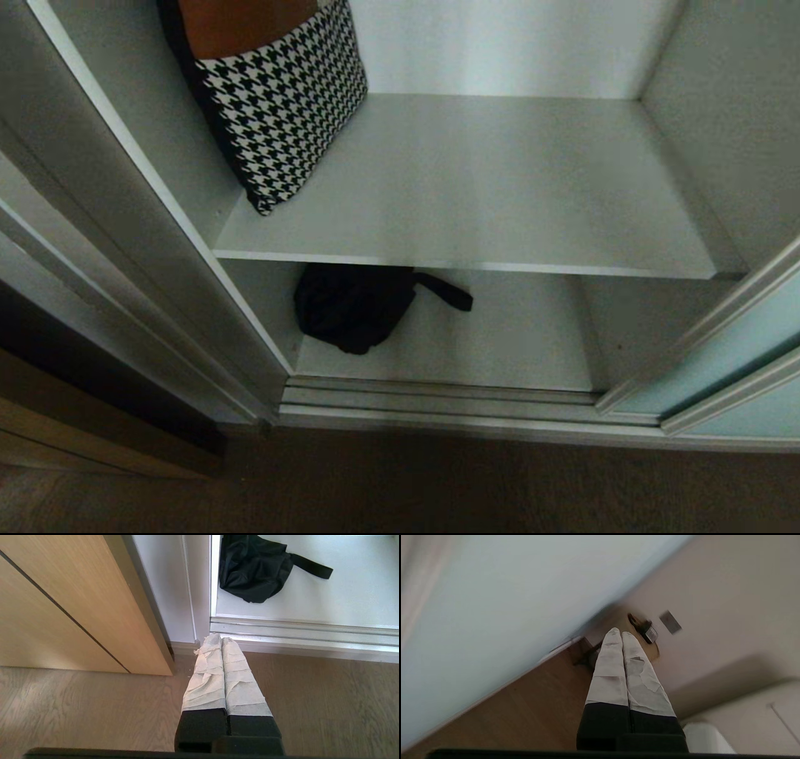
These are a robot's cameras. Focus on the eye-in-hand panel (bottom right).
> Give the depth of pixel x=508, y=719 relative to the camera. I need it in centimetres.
111.9 cm
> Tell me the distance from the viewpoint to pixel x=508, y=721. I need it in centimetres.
111.9 cm
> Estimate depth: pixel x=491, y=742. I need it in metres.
1.004 m
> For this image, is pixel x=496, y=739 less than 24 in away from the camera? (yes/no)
no
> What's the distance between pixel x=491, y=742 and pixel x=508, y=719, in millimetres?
143 mm
